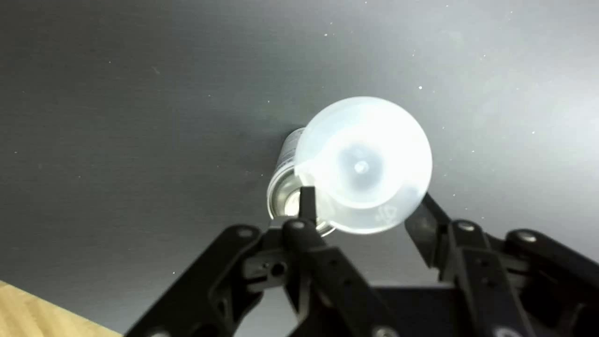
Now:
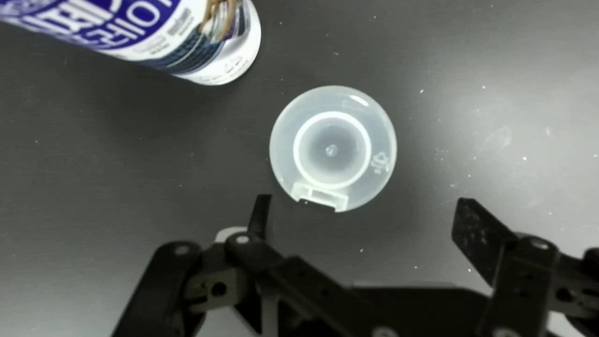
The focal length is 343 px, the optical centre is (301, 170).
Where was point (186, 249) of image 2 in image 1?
on the gripper
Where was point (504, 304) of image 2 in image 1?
on the gripper
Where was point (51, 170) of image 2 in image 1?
hidden
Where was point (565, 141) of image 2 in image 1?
[490, 136]
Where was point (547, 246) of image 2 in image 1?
on the gripper
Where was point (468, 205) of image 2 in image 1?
on the gripper
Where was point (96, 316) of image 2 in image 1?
hidden
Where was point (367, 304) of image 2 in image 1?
on the gripper
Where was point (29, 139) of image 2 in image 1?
hidden
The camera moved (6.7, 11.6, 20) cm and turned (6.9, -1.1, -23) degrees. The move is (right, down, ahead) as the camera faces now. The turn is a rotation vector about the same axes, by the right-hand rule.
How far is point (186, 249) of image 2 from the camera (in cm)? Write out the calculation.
In image 1: it moves with the camera, so can't triangulate
Estimated depth ≈ 10.7 cm
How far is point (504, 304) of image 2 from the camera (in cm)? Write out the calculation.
In image 1: it moves with the camera, so can't triangulate
Estimated depth ≈ 7.9 cm
